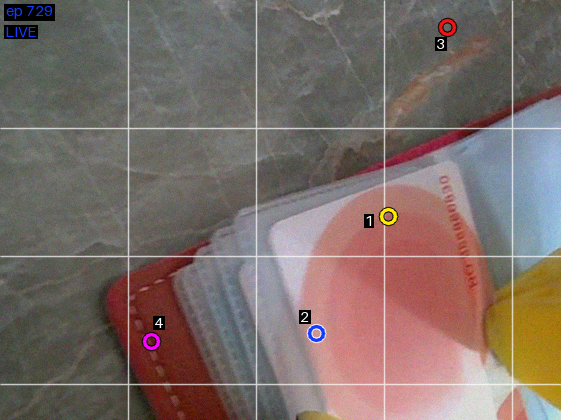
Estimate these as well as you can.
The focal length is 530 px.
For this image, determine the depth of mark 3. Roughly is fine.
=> 6 inches
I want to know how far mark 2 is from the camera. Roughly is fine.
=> 4 inches
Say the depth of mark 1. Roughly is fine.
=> 4 inches
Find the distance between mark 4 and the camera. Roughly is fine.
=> 4 inches
